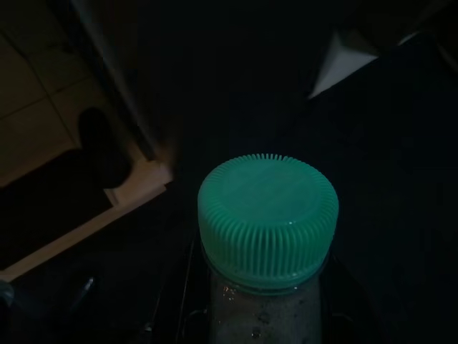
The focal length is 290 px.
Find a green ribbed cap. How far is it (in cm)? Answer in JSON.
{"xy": [266, 216], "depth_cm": 6.3}
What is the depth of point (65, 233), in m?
0.522
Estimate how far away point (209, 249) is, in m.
0.067
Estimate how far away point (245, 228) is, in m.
0.061
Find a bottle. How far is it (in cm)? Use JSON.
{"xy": [264, 315], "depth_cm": 6.7}
